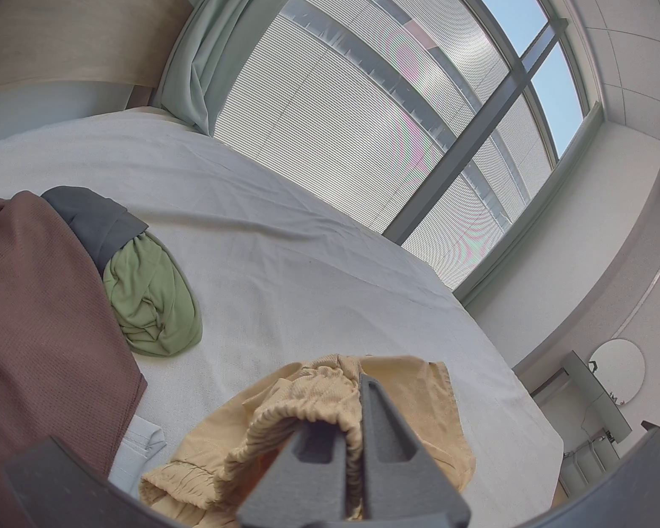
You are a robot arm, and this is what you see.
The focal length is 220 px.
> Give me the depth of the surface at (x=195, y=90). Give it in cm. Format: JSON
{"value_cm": 66.2}
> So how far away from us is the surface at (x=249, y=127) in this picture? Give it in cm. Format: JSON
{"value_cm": 92.9}
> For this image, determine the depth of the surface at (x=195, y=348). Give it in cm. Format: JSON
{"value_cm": 20.8}
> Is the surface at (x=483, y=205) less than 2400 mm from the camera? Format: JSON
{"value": true}
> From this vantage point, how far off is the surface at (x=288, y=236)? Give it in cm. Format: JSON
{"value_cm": 53.5}
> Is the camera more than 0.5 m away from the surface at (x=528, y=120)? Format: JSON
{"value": true}
